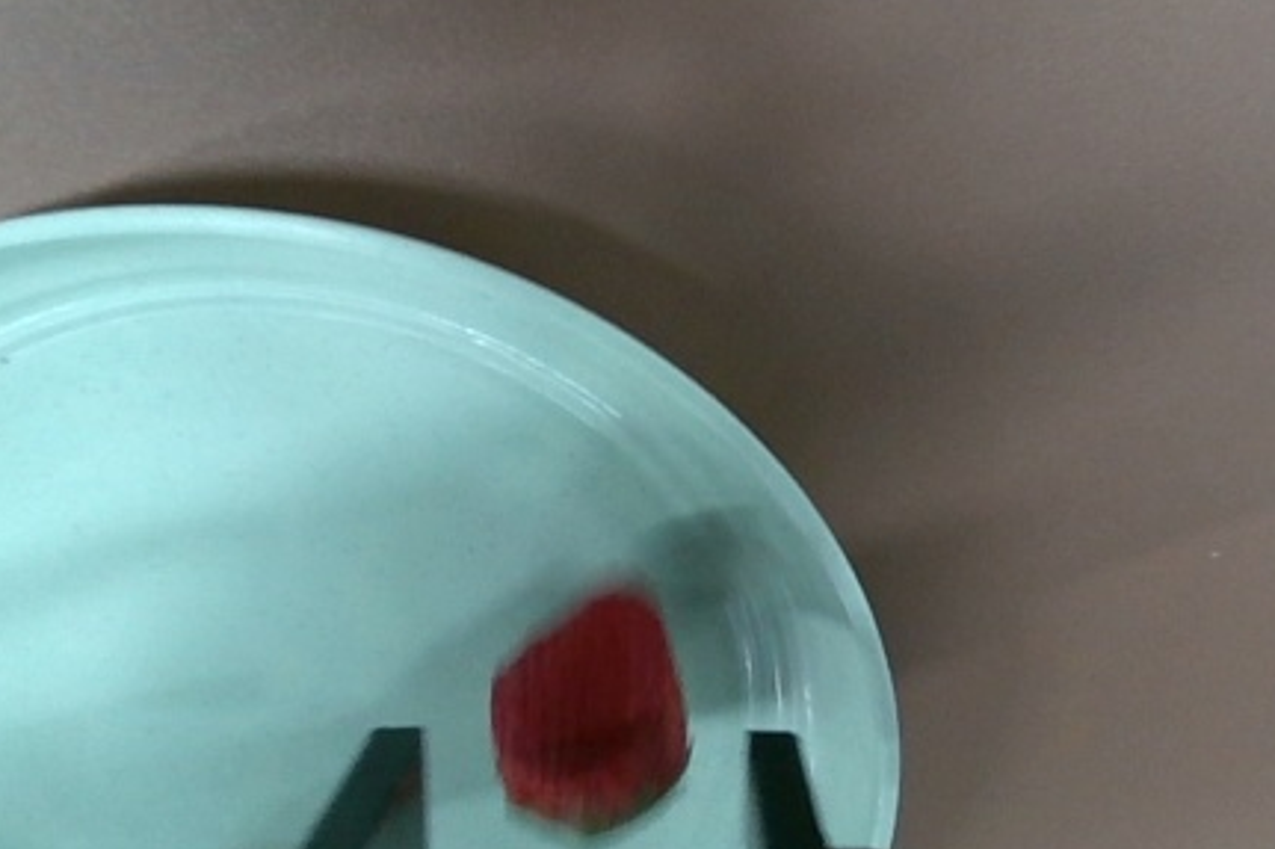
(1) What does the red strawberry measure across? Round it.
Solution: 3 centimeters
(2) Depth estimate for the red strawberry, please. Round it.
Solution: 17 centimeters
